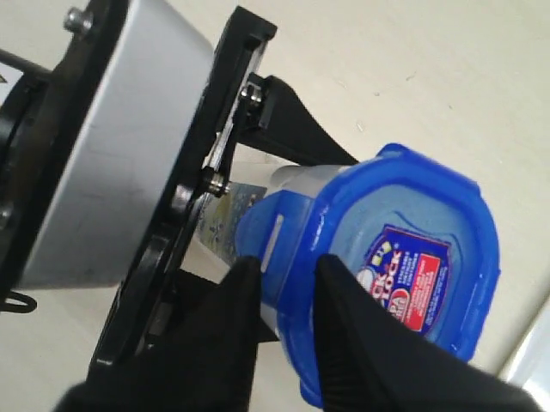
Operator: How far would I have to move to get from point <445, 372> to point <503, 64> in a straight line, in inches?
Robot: About 11.7 inches.
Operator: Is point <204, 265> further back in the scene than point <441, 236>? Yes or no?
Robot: Yes.
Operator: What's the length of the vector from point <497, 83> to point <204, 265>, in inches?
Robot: About 9.5 inches.
